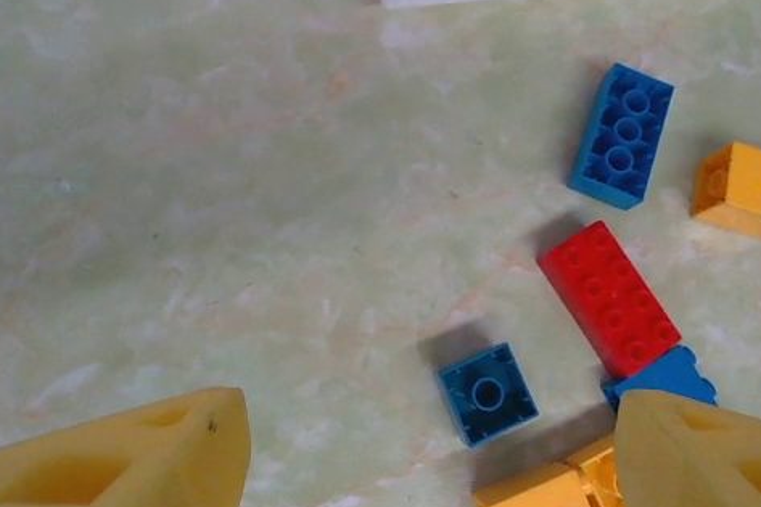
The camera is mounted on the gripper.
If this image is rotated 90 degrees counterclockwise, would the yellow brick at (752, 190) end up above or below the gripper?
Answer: Above.
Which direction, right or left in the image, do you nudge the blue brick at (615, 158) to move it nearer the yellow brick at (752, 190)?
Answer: Right.
